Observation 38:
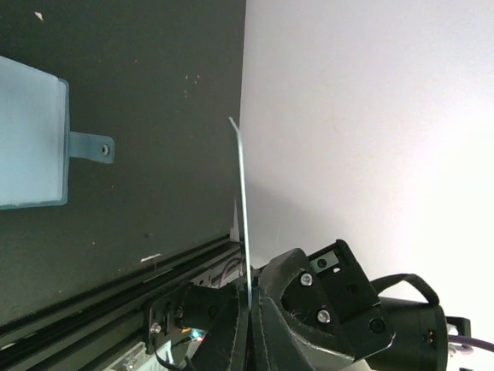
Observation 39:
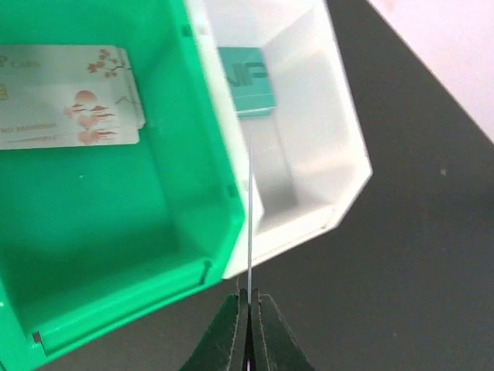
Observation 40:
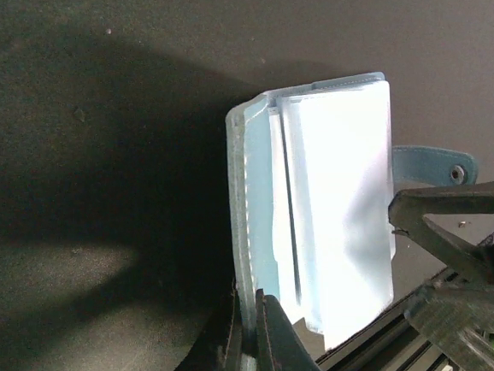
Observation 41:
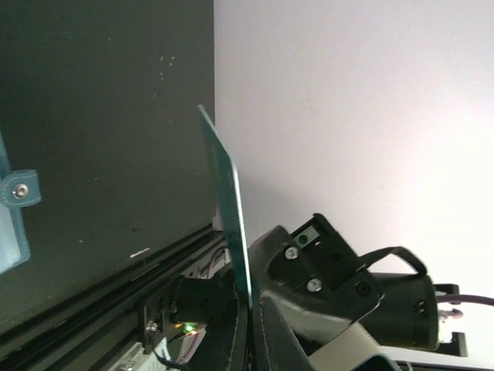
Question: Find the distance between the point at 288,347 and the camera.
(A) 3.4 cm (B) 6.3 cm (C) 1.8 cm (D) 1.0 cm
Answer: (B)

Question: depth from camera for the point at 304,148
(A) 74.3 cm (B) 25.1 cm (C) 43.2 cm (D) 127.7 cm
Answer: (A)

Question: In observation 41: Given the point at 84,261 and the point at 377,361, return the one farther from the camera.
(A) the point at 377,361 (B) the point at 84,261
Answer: (B)

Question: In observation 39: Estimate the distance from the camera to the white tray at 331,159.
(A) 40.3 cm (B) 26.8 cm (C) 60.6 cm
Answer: (B)

